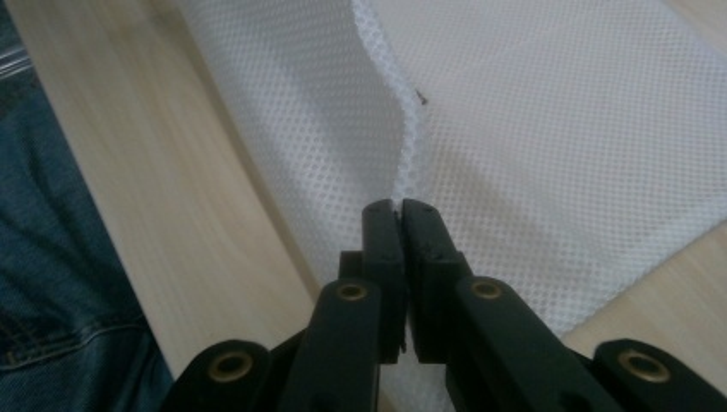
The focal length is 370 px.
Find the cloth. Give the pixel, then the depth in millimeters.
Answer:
(556, 127), 210 millimeters

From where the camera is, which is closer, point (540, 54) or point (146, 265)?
point (146, 265)

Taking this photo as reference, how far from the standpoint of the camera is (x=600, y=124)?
212 mm

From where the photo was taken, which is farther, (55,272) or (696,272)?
(55,272)

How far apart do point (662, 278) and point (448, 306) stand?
6.47 inches

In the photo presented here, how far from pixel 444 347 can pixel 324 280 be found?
0.099 m

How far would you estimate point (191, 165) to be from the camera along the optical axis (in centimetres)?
20.0

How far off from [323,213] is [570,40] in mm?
197

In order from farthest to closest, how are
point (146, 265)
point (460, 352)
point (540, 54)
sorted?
1. point (540, 54)
2. point (146, 265)
3. point (460, 352)

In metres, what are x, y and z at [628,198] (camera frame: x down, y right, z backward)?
(-0.004, 0.137, -0.191)

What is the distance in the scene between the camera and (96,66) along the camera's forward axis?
0.224 meters

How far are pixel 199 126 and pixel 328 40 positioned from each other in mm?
93

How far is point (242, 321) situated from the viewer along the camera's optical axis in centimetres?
16.8

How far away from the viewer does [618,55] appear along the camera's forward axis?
233 mm

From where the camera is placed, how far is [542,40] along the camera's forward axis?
0.236 metres

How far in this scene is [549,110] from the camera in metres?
0.215

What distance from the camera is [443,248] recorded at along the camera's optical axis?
8.2cm

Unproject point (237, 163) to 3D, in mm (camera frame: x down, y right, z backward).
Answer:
(-23, -68, -203)
